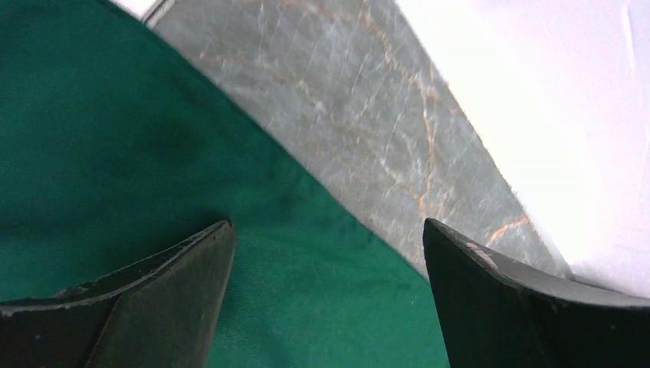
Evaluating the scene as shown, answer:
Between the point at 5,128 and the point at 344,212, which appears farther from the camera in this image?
the point at 344,212

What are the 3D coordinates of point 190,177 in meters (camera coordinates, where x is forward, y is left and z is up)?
(0.139, 0.059, 0.003)

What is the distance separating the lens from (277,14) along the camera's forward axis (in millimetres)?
148

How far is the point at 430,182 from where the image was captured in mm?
226

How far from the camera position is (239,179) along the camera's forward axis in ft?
0.494

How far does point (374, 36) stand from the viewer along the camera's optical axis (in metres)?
0.179

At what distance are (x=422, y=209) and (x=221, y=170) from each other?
139mm

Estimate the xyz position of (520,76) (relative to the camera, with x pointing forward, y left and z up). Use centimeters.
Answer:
(21.6, -12.5, 7.2)

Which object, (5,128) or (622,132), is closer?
(5,128)

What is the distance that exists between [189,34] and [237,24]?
2.0cm

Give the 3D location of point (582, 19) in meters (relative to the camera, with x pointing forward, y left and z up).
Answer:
(0.167, -0.129, 0.085)

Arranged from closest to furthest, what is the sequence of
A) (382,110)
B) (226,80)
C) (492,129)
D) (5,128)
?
(5,128)
(226,80)
(382,110)
(492,129)

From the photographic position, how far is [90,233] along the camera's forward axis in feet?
0.406

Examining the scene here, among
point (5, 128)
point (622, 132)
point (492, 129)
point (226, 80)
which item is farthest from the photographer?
point (492, 129)

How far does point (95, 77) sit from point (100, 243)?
61 mm

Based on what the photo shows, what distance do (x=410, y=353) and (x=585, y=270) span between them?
31.0 centimetres

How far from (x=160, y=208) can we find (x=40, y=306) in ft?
0.276

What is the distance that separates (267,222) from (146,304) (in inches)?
3.33

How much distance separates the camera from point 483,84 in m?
0.233

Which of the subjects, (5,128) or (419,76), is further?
(419,76)

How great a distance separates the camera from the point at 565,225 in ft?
1.126

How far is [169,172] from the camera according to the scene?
0.441 ft

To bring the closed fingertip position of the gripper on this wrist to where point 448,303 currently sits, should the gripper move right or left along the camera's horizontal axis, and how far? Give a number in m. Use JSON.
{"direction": "right", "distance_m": 0.043}

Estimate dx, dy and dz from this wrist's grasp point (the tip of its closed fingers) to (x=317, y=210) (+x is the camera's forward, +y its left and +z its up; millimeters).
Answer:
(28, 5, 5)

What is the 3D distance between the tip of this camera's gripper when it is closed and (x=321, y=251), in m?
0.037

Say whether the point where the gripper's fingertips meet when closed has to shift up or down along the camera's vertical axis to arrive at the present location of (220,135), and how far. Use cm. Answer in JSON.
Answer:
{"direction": "up", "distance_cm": 4.0}

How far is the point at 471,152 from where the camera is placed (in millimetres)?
246
